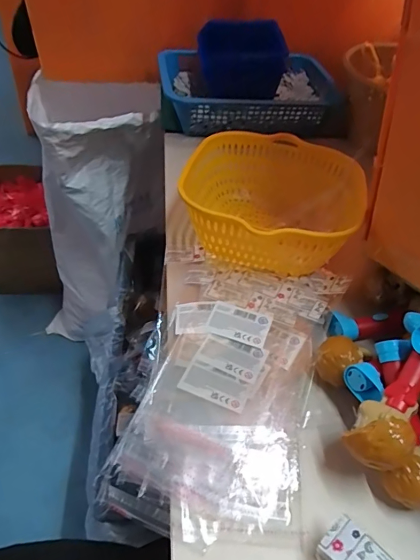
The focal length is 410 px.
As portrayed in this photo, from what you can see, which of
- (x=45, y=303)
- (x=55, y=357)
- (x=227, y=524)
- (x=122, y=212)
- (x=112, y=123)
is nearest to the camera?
(x=227, y=524)

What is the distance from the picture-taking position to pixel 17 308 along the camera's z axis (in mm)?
1346

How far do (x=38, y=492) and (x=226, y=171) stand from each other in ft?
2.990

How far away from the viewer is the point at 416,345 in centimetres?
31.0

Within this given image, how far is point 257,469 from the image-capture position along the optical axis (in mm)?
313

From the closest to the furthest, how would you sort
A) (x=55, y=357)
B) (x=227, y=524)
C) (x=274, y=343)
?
(x=227, y=524) → (x=274, y=343) → (x=55, y=357)

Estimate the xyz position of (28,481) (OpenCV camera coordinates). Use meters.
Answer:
(-0.449, 0.499, 1.019)

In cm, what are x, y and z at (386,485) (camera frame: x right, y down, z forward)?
(13.2, 15.4, 29.8)

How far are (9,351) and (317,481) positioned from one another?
115.1 cm

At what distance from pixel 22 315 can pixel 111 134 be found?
0.800m

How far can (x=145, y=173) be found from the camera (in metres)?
0.909

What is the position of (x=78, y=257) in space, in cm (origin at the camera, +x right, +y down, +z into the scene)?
(-32.6, -5.6, 104.7)

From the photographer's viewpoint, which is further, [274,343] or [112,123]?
[112,123]

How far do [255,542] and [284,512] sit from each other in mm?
30

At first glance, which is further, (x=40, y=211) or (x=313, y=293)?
(x=40, y=211)

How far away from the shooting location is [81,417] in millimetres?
1103

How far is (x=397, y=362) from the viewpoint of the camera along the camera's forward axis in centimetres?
32.2

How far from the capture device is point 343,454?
33.2 centimetres

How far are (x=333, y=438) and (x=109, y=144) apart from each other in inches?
26.89

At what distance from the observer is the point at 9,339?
4.192 feet

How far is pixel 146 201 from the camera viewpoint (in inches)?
37.93

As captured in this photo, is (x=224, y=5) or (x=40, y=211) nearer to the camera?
(x=224, y=5)

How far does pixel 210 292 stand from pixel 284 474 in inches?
7.51
